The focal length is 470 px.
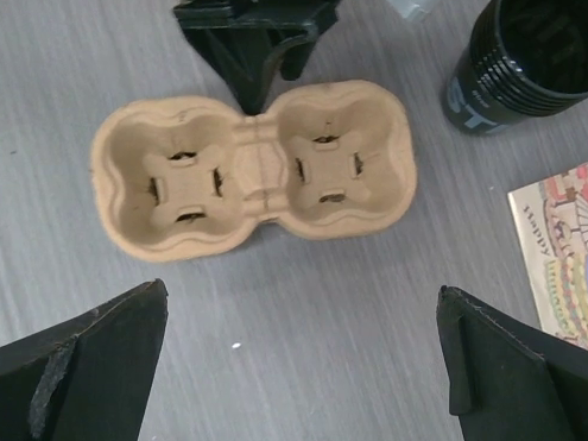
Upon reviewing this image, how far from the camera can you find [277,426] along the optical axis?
369 millimetres

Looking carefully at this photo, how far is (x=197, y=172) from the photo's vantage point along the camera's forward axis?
350 millimetres

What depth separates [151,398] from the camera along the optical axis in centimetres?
36.7

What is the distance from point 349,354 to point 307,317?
0.153 ft

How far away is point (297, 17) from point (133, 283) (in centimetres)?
24.7

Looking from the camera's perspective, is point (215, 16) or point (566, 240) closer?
point (215, 16)

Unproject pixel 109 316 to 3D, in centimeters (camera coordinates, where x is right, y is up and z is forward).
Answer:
(-4.4, -2.3, 11.0)

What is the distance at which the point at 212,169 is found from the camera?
0.351 meters

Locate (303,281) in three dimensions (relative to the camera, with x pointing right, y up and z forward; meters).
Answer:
(0.008, -0.050, 0.382)

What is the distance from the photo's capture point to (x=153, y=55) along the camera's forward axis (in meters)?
0.398

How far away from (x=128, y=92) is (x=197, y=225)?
0.147 m

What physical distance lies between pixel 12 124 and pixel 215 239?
216mm

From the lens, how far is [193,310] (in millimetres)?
376

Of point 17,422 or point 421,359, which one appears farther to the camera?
point 421,359

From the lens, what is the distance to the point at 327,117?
1.094 feet

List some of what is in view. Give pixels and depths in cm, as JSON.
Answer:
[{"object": "carrier", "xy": [253, 170], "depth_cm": 31.1}, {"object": "black cup", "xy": [538, 39], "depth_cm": 34.3}]

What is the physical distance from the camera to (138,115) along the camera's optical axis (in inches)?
12.21

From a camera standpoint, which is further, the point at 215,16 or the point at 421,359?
the point at 421,359
